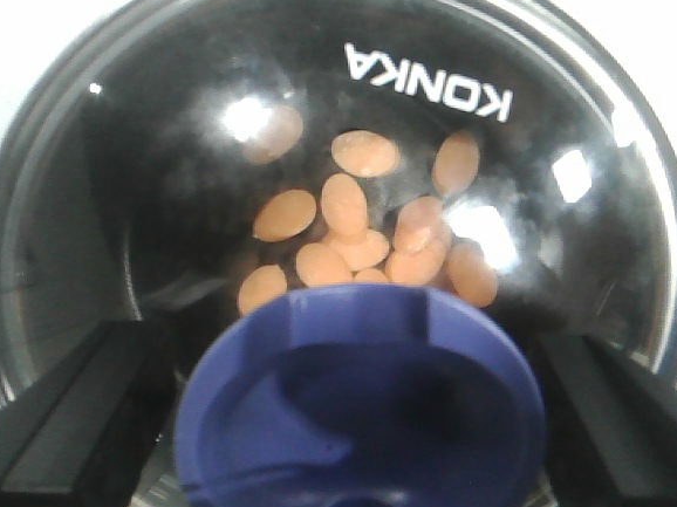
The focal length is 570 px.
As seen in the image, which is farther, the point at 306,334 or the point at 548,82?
the point at 548,82

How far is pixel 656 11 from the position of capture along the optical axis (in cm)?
21.8

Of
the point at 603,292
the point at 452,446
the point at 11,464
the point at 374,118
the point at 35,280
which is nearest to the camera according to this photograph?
the point at 11,464

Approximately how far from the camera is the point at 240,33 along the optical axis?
16.3 centimetres

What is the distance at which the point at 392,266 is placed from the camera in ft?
0.718

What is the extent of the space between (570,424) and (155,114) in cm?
14.3

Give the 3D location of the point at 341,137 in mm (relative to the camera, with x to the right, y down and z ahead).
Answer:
(1, -43, 210)

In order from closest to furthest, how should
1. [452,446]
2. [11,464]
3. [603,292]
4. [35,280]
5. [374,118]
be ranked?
1. [11,464]
2. [452,446]
3. [35,280]
4. [603,292]
5. [374,118]

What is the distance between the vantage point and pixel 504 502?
0.098 meters

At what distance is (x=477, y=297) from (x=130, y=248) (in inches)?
5.06

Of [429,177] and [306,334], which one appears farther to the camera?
[429,177]

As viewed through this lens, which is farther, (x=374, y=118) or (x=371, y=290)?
(x=374, y=118)

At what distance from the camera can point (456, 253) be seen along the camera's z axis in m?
0.216

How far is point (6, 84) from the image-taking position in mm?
210

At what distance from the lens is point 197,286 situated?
22.3 cm

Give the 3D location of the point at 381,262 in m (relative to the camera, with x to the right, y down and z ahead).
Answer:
(0.016, 0.004, 0.219)

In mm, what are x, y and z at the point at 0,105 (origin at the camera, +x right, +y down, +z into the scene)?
(-123, -54, 212)

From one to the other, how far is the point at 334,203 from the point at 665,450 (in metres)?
0.155

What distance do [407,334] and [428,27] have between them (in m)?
0.105

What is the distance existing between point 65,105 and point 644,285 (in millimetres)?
158

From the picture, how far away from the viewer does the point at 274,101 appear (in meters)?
0.197

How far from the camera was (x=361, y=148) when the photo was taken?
8.34 inches

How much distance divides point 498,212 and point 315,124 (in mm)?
73
